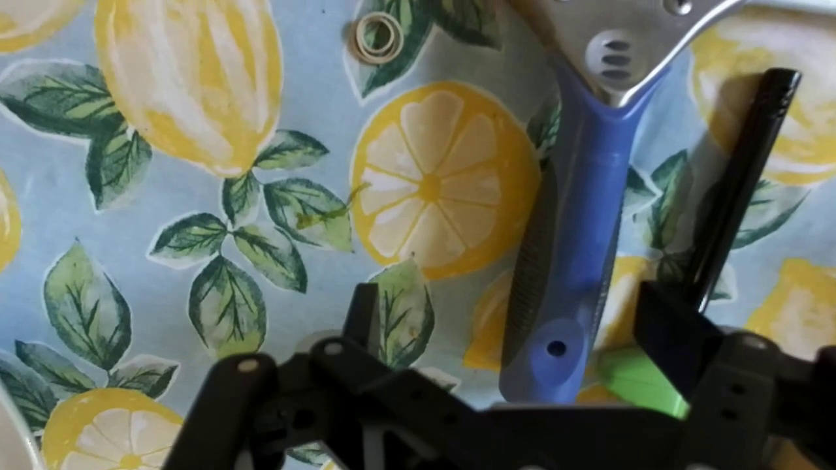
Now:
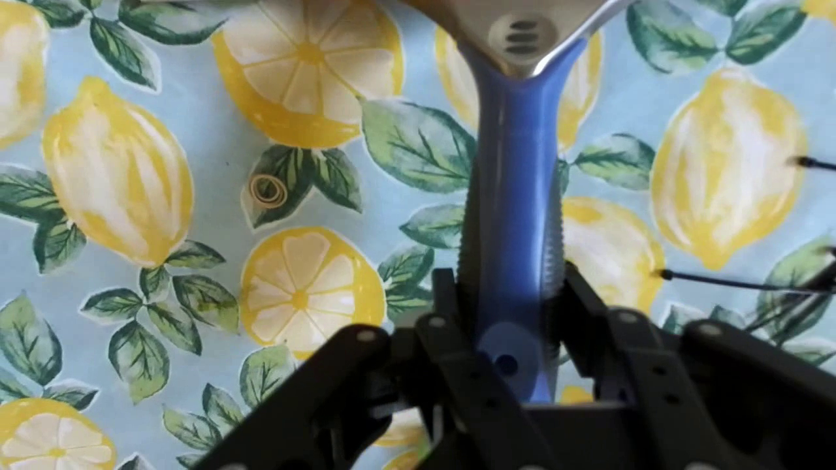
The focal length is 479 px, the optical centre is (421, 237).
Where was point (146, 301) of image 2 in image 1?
[232, 227]
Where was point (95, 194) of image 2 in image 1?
[160, 85]
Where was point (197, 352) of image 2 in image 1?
[301, 288]
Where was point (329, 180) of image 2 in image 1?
[454, 12]
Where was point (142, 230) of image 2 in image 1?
[221, 126]
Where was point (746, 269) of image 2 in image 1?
out of view
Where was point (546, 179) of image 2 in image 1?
moved
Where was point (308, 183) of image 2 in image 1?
[428, 21]
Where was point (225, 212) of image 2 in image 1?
[324, 80]
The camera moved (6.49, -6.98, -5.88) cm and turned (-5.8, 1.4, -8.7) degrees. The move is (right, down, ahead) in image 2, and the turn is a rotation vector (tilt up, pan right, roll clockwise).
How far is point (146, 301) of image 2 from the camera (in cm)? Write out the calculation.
Match in image 1: (232, 227)
Lens distortion: small
Corrected for the turn = (232, 227) rotated by (5.8, -1.4, 8.7) degrees = (224, 148)
Shift in y = 148 - 301 = -153 px
Pixels from centre = 148 - 237 = -89 px
Depth = (focal length · move down - pixels from centre · move ahead) / shift = (479 · (-6.98) - (-89) · (-5.88)) / (-153) = (-3343.42 - 523.32) / (-153) = -3866.74 / (-153) = 25.3 cm
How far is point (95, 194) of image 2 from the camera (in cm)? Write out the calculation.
Match in image 1: (160, 85)
Lens distortion: small
Corrected for the turn = (160, 85) rotated by (5.8, -1.4, 8.7) degrees = (164, -14)
Shift in y = -14 - 194 = -208 px
Pixels from centre = -14 - 237 = -251 px
Depth = (focal length · move down - pixels from centre · move ahead) / shift = (479 · (-6.98) - (-251) · (-5.88)) / (-208) = (-3343.42 - 1475.88) / (-208) = -4819.3 / (-208) = 23.2 cm
